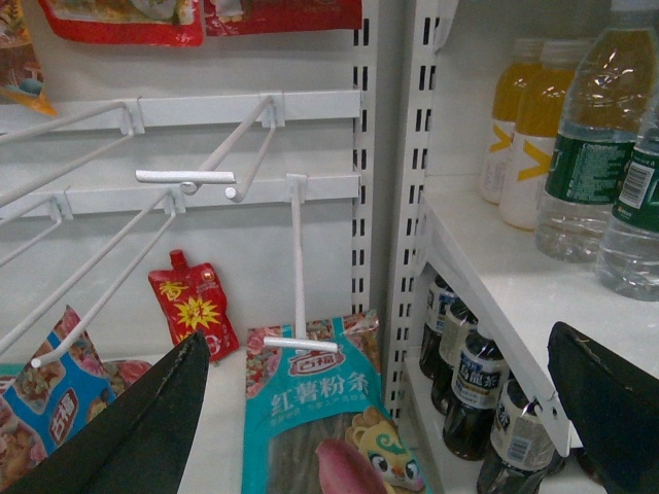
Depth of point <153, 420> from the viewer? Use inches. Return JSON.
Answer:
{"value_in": 3}
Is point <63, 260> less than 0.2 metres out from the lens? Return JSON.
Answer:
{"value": false}
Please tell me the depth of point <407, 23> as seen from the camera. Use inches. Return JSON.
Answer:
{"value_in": 18}
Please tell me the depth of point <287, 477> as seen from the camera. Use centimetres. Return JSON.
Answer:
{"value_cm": 43}
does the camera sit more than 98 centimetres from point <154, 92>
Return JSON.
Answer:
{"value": false}
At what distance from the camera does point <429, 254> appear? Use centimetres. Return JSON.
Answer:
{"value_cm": 53}
